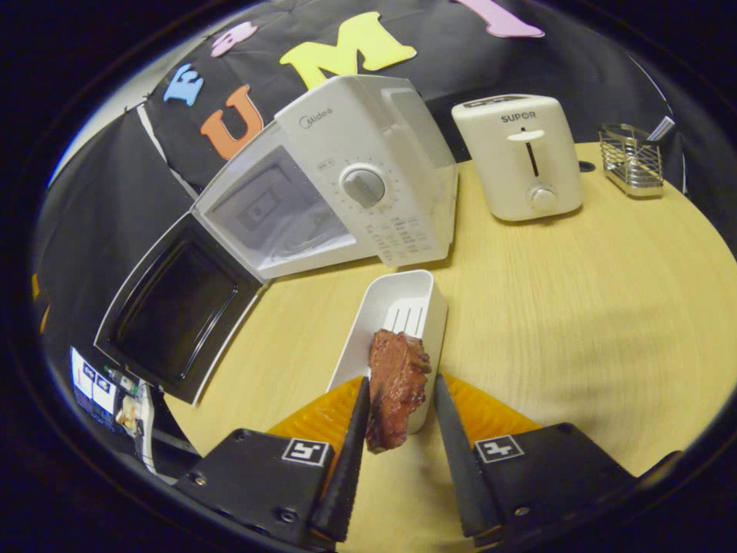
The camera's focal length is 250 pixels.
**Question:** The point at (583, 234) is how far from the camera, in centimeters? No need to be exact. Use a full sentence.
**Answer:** The depth of the point at (583, 234) is 19 centimeters.

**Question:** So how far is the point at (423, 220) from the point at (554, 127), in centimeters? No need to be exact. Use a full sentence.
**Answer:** distance from the point at (423, 220) to the point at (554, 127) is roughly 19 centimeters

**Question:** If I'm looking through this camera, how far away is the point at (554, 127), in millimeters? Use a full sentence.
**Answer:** The distance from the camera to the point at (554, 127) is 145 millimeters.

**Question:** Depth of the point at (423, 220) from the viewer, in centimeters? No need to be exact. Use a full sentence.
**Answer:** The estimated depth of the point at (423, 220) from the camera is 23 centimeters.

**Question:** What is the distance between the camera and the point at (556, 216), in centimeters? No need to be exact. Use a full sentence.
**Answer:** The point at (556, 216) lies at roughly 23 centimeters from the camera.

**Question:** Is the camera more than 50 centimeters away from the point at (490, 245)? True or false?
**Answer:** False

